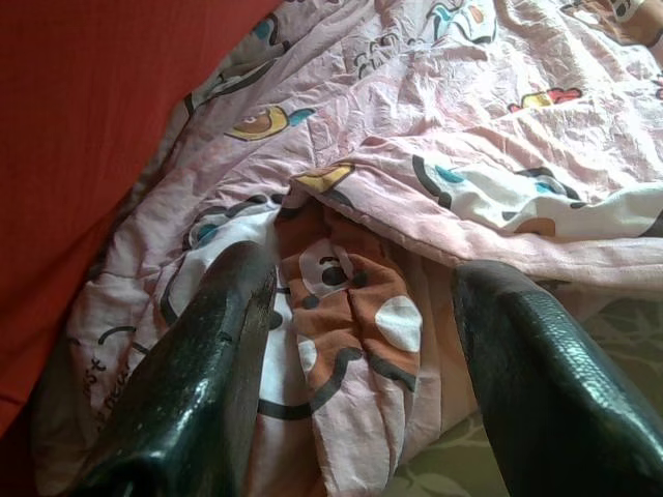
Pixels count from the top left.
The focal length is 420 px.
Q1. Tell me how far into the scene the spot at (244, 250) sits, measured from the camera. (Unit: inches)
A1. Seen from the camera, the spot at (244, 250) lies at a depth of 4 inches.

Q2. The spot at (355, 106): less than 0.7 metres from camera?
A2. yep

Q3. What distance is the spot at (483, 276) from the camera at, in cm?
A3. The spot at (483, 276) appears at a camera distance of 9 centimetres.

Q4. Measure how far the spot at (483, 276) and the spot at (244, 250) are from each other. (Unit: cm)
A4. Between the spot at (483, 276) and the spot at (244, 250), the distance is 5 centimetres.

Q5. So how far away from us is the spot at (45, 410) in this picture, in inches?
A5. The camera is separated from the spot at (45, 410) by 14 inches.

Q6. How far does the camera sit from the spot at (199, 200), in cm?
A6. The camera sees the spot at (199, 200) at a depth of 40 centimetres.

